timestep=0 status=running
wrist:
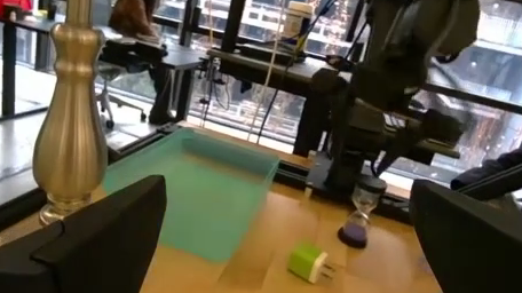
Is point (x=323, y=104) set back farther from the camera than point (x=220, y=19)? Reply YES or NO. NO
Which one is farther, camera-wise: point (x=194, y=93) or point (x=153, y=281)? point (x=194, y=93)
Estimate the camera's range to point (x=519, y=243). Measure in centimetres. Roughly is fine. 7
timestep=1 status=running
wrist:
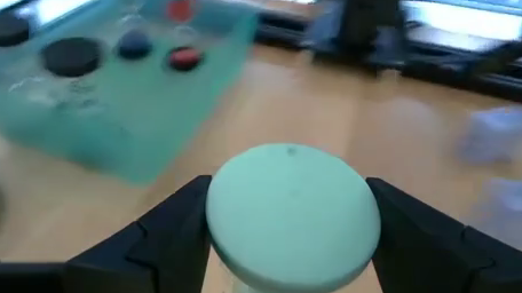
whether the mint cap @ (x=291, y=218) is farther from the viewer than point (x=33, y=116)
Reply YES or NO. NO
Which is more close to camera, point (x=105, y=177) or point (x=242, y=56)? point (x=105, y=177)
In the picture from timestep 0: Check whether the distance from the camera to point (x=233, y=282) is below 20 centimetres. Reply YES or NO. NO
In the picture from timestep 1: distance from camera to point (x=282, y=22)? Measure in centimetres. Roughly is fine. 52
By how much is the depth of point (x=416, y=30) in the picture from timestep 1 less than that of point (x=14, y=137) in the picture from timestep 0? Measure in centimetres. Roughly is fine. 192
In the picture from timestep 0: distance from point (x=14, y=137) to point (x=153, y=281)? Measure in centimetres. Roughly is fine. 259
